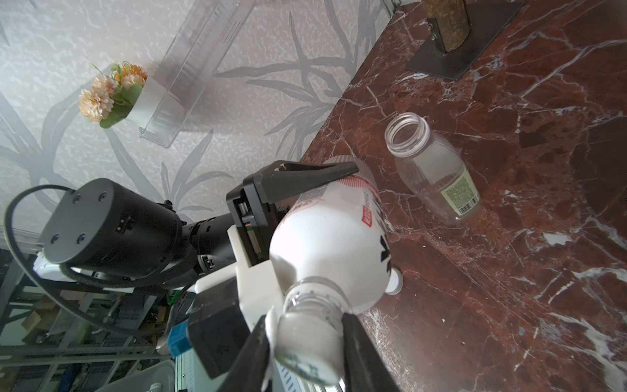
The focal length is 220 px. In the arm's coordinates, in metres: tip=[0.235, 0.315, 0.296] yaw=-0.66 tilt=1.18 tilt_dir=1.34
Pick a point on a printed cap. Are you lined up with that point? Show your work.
Printed cap: at (305, 350)
Where the gripper would land if lowered straight down: (307, 323)
Offset right in the image ~ 0.013 m
Offset up in the image ~ -0.009 m
Image right, in the arm's axes = (cos(yaw), sin(yaw)) = (cos(-0.66), sin(-0.66)) = (0.790, -0.613)
Image up, in the arm's axes = (-sin(yaw), cos(yaw)) = (0.613, 0.790)
Move = offset right * image right + offset up * image up = 0.013 * (0.790, -0.613) + (-0.009) * (0.613, 0.790) = (0.005, -0.015) m
New position = tip + move = (0.235, 0.315) + (0.005, -0.015) = (0.240, 0.300) m
Distance to move = sqrt(0.005**2 + (-0.015)**2) = 0.016 m
Lined up (within 0.02 m)? 0.016 < 0.02, so yes
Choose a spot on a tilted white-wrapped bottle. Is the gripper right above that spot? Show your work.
Tilted white-wrapped bottle: at (332, 244)
Where the gripper would land if lowered straight down: (307, 323)
Offset right in the image ~ 0.006 m
Offset up in the image ~ 0.034 m
Image right, in the arm's axes = (cos(yaw), sin(yaw)) = (cos(-0.66), sin(-0.66)) = (0.790, -0.613)
Image up, in the arm's axes = (-sin(yaw), cos(yaw)) = (0.613, 0.790)
Move = offset right * image right + offset up * image up = 0.006 * (0.790, -0.613) + 0.034 * (0.613, 0.790) = (0.026, 0.023) m
New position = tip + move = (0.235, 0.315) + (0.026, 0.023) = (0.261, 0.338) m
Distance to move = sqrt(0.026**2 + 0.023**2) = 0.035 m
Lined up (within 0.02 m)? 0.035 >= 0.02, so no
